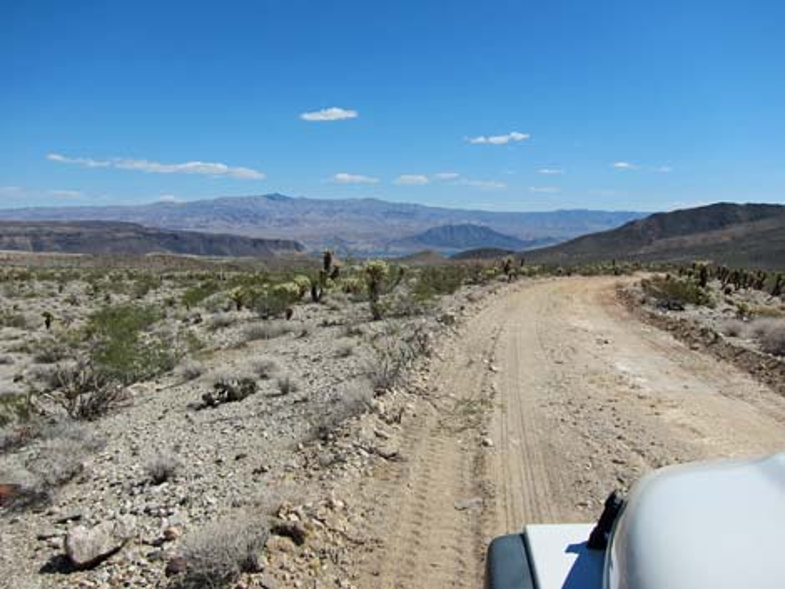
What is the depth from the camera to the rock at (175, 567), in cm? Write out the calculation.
Edge pixels: (165, 566), (187, 566)
Real span across the line of sight ≈ 16.3 cm
Span in the image = 187 - 165 = 22 px
Focal length ≈ 640 px
Distance = focal length · real span / span in the image = 640 · 16.3 / 22 = 474.2 cm
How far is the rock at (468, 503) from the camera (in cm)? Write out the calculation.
Edge pixels: (454, 506), (483, 500)
Real span across the line of sight ≈ 27.4 cm
Span in the image = √((483 - 454)² + (506 - 500)²) = 30 px
Distance = focal length · real span / span in the image = 640 · 27.4 / 30 = 584.5 cm
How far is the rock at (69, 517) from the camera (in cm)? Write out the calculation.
Edge pixels: (54, 521), (83, 516)
Real span across the line of sight ≈ 28.0 cm
Span in the image = √((83 - 54)² + (521 - 516)²) = 29 px
Distance = focal length · real span / span in the image = 640 · 28.0 / 29 = 617.9 cm
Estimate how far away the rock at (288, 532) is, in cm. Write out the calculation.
Edge pixels: (273, 522), (306, 537)
Real span across the line of sight ≈ 29.9 cm
Span in the image = √((306 - 273)² + (537 - 522)²) = 36 px
Distance = focal length · real span / span in the image = 640 · 29.9 / 36 = 531.6 cm
